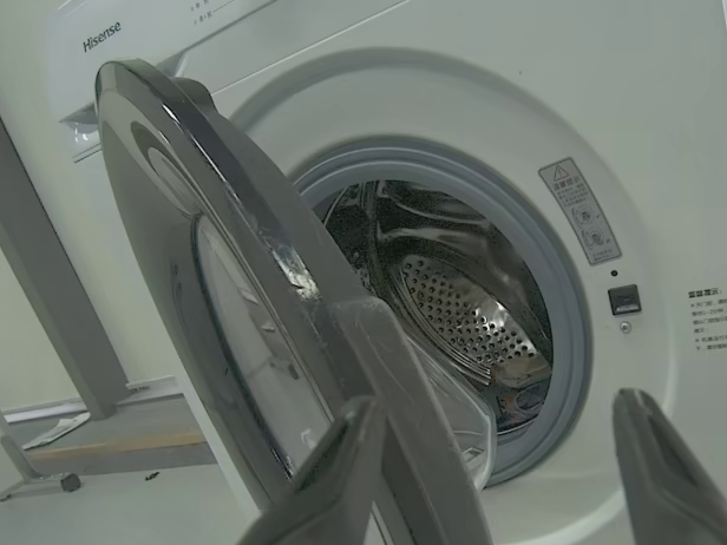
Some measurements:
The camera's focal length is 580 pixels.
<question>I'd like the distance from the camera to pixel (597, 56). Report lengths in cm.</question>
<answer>Estimated at 37.1 cm.</answer>
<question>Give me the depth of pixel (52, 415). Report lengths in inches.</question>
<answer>Roughly 90.4 in from the viewpoint.</answer>
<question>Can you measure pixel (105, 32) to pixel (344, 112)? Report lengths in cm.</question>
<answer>Straight line: 20.8 cm.</answer>
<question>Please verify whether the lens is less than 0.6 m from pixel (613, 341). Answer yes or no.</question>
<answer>yes</answer>
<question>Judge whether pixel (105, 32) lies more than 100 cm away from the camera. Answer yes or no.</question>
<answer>no</answer>
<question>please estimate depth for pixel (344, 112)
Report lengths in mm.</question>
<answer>It's roughly 503 mm from the lens.</answer>
